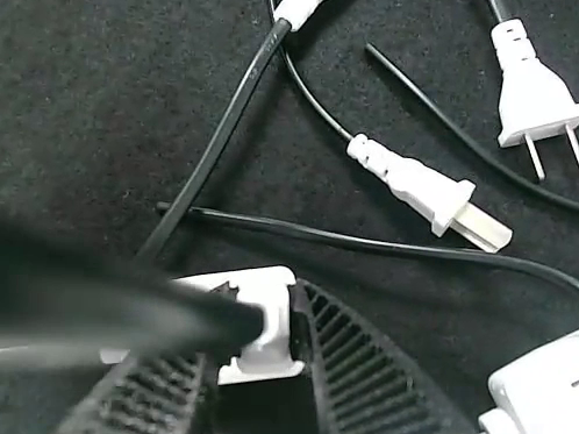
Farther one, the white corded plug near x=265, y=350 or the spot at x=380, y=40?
The spot at x=380, y=40.
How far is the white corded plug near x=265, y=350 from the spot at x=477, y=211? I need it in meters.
0.069 meters.
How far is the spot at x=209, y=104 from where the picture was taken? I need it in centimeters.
18.0 centimeters.
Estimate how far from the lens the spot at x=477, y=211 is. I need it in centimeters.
14.4 centimeters.
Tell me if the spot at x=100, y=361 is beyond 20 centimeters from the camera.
No.
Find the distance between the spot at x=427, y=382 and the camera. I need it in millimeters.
95 millimeters.
